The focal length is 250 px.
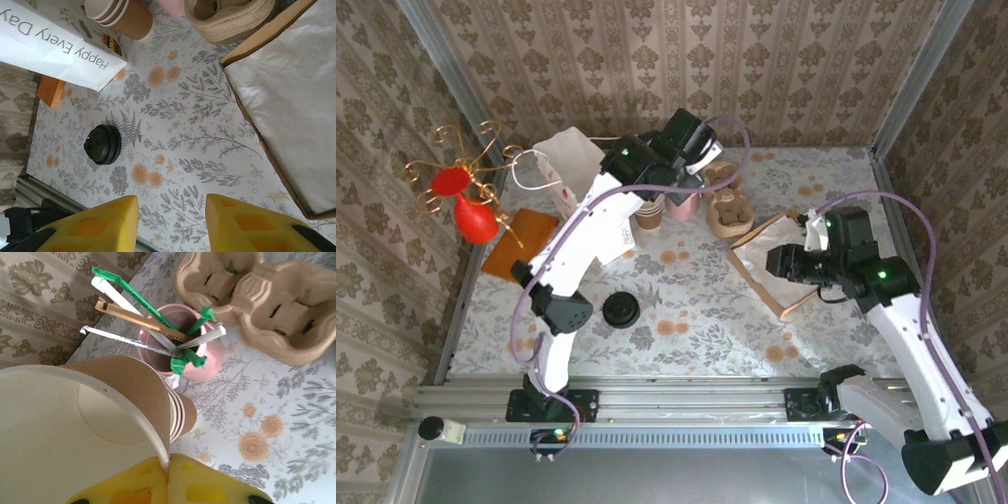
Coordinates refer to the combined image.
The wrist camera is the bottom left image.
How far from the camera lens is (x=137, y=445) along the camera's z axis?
16.8 cm

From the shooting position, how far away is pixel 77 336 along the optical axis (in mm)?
573

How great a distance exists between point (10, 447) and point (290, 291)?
0.338 metres

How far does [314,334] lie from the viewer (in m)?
0.286

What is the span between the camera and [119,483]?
7.2cm

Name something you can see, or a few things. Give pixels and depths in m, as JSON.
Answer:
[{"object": "cardboard cup carrier", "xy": [266, 290], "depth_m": 0.307}, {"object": "lidless beige cup", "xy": [51, 440], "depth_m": 0.139}]

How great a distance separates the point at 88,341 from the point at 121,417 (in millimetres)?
428

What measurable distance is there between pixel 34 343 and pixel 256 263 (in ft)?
1.444

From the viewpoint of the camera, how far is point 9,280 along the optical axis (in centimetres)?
40.2

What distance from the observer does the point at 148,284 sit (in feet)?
1.656

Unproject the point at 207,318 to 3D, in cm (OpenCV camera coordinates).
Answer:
(4.1, -6.2, 26.4)

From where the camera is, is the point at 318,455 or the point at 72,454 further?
the point at 318,455

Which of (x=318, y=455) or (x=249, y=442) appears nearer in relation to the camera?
(x=318, y=455)

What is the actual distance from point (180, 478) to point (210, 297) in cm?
33.4

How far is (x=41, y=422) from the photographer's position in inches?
5.32

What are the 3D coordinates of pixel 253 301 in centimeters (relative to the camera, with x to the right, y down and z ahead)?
(10.5, -9.4, 31.2)

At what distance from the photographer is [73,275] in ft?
1.525
